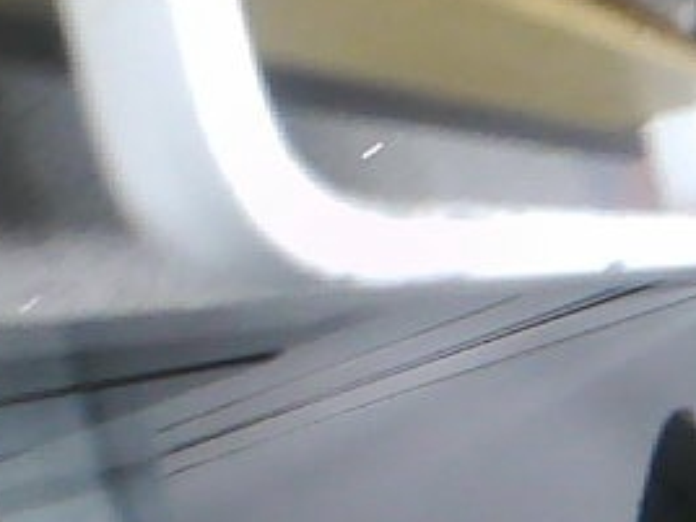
Query: Camera distance of pixel (193, 112) in m? Just the number.
Result: 0.099
Query: Camera distance of pixel (346, 45) in m? Just the number.
Result: 0.137
Query: Camera distance of pixel (245, 188) in m? Just the number.
Result: 0.100
Query: Camera distance of pixel (414, 479) in m? Just the number.
Result: 0.903
Query: Camera distance of pixel (583, 45) in m? Just the number.
Result: 0.157
Query: Camera distance of pixel (284, 167) in m? Just the number.
Result: 0.103
